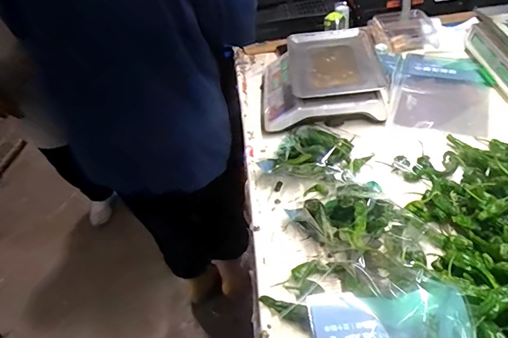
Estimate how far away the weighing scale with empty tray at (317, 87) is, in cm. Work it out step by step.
Edge pixels: (261, 86), (389, 86)
Actual size ≈ 34.7 cm
Size in pixels = 389 − 261 = 128 px
Focal length ≈ 390 px
Depth = focal length × actual size ÷ size in pixels = 390 × 34.7 ÷ 128 = 105.7 cm
